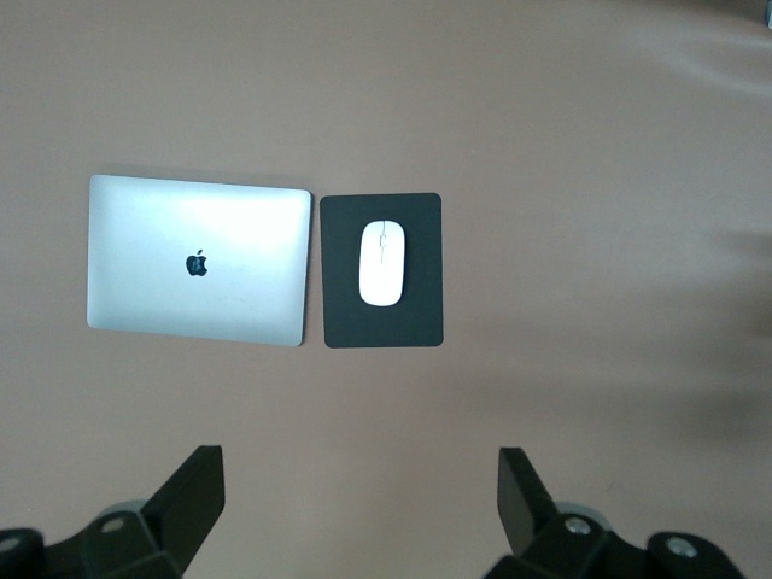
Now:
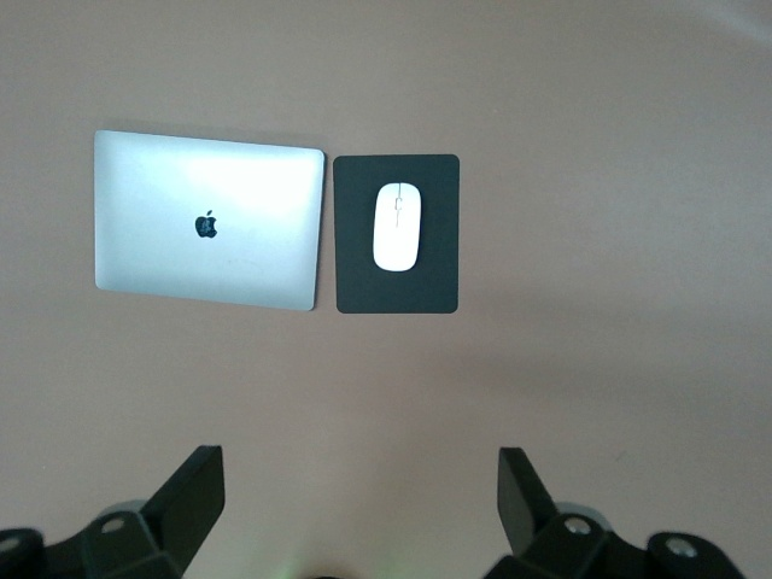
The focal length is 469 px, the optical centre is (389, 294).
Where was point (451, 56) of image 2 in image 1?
[431, 101]
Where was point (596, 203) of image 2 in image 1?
[574, 237]
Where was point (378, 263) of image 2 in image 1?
[364, 298]
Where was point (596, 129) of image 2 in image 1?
[570, 167]
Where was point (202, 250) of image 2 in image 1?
[192, 288]
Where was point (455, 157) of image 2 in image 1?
[437, 195]
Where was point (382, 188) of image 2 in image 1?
[367, 226]
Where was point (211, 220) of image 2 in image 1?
[202, 258]
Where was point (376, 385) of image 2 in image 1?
[365, 419]
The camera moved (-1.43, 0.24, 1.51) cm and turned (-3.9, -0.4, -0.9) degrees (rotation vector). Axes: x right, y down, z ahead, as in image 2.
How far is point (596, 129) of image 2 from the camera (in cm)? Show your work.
Match in image 1: (570, 167)
Lens distortion: small
With the camera's turn undone = (570, 167) rotated by (3.9, 0.4, 0.9) degrees = (580, 135)
Parallax in x = 580 - 596 = -16 px
Pixels from centre = 580 - 389 = 191 px
Depth = (focal length × move right - pixels from centre × move ahead) / parallax = (469 × (-1.43) - 191 × 1.51) / (-16) = (-670.67 - 288.41) / (-16) = -959.08 / (-16) = 59.9 cm
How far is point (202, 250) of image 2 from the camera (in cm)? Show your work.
Match in image 1: (192, 288)
Lens distortion: small
With the camera's turn undone = (192, 288) rotated by (3.9, 0.4, 0.9) degrees = (196, 253)
Parallax in x = 196 - 202 = -6 px, too small to triangulate
Depth ≈ 63.0 cm
